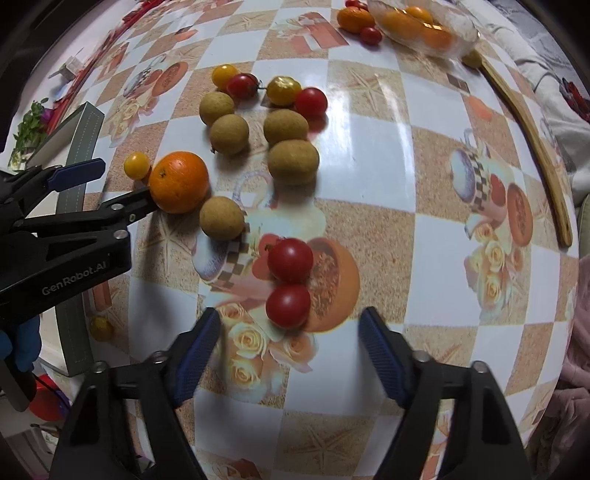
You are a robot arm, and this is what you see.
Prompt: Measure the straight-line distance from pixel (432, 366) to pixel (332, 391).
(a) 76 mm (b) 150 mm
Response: a

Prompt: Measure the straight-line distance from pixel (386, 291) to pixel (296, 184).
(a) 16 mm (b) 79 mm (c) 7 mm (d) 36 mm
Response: b

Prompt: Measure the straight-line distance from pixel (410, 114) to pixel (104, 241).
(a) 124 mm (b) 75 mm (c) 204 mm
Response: c

